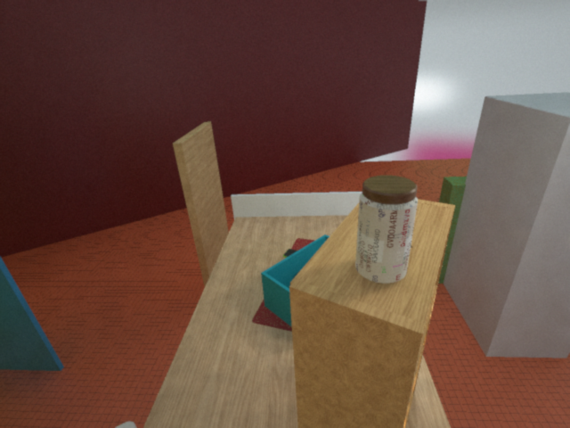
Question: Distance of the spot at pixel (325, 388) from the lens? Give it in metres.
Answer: around 0.50 m

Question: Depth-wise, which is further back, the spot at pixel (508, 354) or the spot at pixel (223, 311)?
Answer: the spot at pixel (508, 354)

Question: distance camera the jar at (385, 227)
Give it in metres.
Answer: around 0.39 m

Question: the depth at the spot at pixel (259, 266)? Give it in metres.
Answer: around 1.51 m

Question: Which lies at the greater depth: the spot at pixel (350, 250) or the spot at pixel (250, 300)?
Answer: the spot at pixel (250, 300)

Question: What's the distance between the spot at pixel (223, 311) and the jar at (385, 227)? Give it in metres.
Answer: around 1.01 m

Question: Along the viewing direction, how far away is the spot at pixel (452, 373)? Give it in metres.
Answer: around 1.94 m

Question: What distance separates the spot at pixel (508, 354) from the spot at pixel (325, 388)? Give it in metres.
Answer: around 2.14 m

